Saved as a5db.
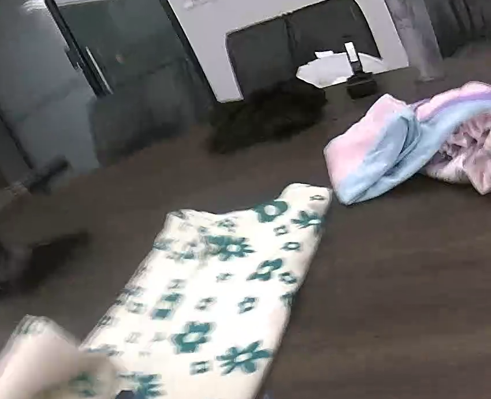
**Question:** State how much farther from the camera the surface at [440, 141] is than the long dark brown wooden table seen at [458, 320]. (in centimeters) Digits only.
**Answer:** 13.9

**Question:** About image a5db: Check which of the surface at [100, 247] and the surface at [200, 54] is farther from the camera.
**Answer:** surface at [200, 54]

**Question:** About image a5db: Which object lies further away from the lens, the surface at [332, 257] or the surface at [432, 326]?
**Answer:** surface at [332, 257]

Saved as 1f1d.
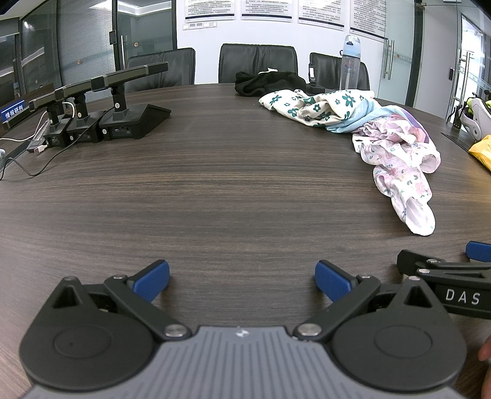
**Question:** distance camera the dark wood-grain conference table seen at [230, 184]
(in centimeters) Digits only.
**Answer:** 24.2

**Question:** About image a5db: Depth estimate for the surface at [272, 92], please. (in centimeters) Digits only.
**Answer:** 74.1

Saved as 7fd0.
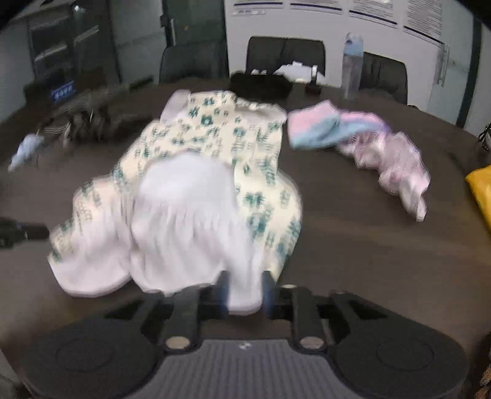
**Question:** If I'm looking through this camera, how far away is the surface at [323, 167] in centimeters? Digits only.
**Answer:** 36.2

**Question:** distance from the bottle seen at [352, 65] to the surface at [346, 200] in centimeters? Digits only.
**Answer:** 64.6

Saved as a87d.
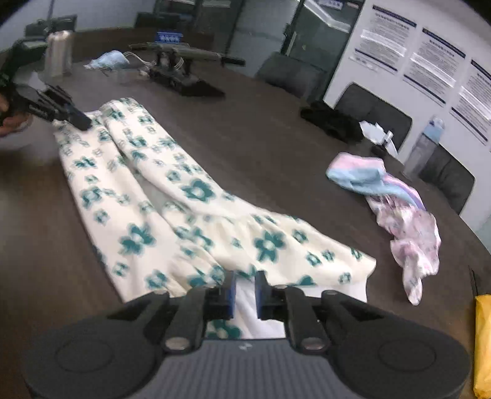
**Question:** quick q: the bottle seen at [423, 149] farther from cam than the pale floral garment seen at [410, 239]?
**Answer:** yes

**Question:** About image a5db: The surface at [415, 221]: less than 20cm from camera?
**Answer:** no

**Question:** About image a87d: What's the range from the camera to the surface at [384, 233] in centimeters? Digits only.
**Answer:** 36.2

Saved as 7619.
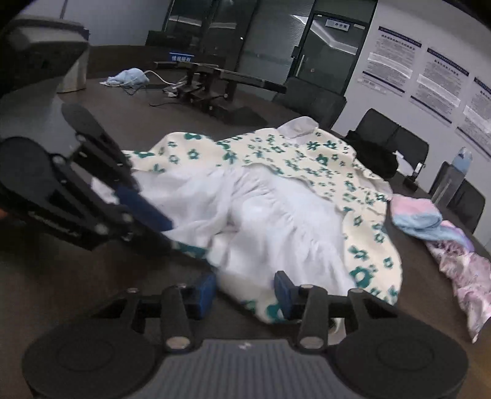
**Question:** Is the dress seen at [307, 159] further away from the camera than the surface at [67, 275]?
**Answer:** yes

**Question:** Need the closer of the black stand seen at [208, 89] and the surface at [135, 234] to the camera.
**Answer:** surface at [135, 234]

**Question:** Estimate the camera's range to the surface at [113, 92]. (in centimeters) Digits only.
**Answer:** 57.0

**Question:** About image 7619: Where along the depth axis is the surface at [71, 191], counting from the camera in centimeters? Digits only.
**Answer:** 8.9

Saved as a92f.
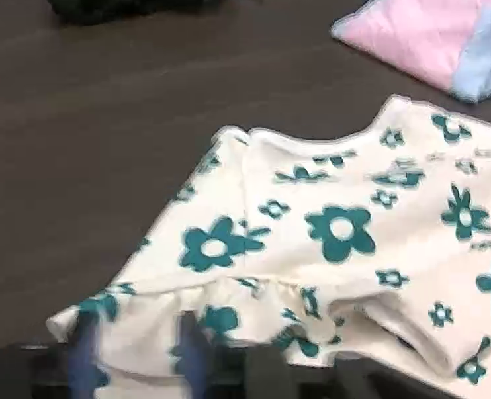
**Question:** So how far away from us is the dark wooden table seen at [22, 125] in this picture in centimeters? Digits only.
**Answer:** 31.2

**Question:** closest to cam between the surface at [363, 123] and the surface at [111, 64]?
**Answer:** surface at [363, 123]

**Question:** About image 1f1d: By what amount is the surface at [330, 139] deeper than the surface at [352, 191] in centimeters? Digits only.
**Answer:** 12.8

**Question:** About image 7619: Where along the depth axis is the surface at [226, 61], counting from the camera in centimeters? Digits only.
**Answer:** 335.7

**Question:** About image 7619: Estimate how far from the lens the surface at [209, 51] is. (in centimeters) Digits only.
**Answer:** 345.4

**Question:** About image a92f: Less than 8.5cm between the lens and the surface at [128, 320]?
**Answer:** no

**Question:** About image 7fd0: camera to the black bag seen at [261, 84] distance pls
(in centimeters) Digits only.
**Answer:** 66.3

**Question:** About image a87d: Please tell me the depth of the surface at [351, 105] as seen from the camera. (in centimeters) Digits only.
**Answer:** 127.4

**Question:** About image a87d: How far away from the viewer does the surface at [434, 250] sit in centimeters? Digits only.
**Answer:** 25.7

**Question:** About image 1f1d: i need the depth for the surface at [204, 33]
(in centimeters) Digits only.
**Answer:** 215.4

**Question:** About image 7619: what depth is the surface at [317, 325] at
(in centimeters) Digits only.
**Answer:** 6.4

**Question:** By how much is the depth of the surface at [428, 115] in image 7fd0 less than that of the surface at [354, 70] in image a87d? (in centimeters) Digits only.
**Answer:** 169.7

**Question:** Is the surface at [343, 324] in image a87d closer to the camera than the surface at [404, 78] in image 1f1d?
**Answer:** yes

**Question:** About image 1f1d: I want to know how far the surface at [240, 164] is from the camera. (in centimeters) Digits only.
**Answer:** 27.6

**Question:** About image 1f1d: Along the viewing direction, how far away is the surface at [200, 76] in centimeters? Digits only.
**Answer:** 250.7

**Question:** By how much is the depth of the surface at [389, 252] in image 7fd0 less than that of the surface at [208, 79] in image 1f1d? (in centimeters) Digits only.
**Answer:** 229.0

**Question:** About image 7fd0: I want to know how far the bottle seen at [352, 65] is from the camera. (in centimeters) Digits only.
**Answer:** 60.6

